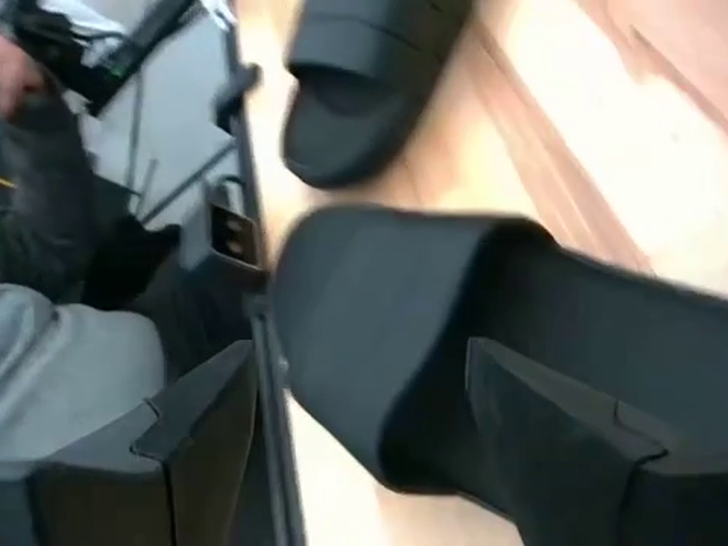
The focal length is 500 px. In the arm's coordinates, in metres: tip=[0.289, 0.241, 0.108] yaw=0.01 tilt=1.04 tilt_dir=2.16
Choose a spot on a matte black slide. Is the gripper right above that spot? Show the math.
Matte black slide: pixel (373, 46)
Going straight down, the gripper lands at: (553, 423)
Error right in the picture ~ -0.036 m
Error up in the picture ~ 0.187 m
Picture right, in the arm's axes = (cos(yaw), sin(yaw)) = (cos(0.01), sin(0.01)) = (1.000, 0.010)
Picture up, in the arm's axes = (-sin(yaw), cos(yaw)) = (-0.010, 1.000)
Move = error right * picture right + error up * picture up = -0.036 * (1.000, 0.010) + 0.187 * (-0.010, 1.000) = (-0.038, 0.187) m
New position = tip + move = (0.289, 0.241) + (-0.038, 0.187) = (0.251, 0.428) m
Length of the move = sqrt((-0.038)**2 + 0.187**2) = 0.191 m
Lined up (within 0.02 m)? 0.191 >= 0.02, so no
